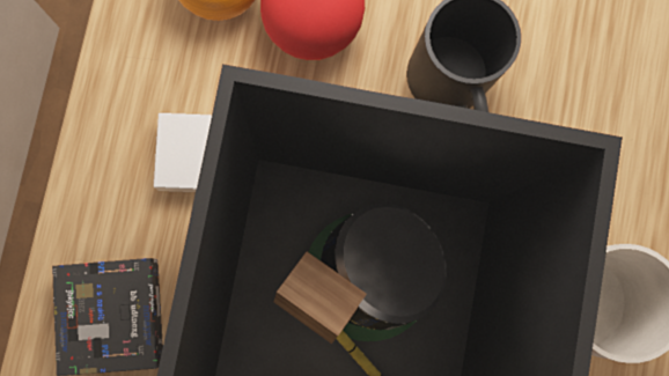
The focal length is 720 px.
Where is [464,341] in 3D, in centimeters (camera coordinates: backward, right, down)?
(-56.0, 10.0, 11.9)

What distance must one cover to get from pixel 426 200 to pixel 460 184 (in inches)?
2.21

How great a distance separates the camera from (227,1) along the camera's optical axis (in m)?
0.54

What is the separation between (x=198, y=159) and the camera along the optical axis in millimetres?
551

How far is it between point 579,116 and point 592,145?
0.801 feet

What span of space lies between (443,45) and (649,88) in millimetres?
168

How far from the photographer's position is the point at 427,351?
1.828ft

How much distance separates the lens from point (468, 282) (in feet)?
1.86

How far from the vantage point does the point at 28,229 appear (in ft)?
4.08

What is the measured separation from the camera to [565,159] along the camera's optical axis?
0.40 m

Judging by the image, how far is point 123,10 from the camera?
1.926 feet

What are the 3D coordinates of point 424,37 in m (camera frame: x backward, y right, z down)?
(-0.507, 0.062, -0.104)

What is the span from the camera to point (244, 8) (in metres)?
0.56

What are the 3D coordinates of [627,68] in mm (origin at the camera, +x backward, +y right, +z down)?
(-600, 236, -96)

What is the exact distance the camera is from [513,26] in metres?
0.51
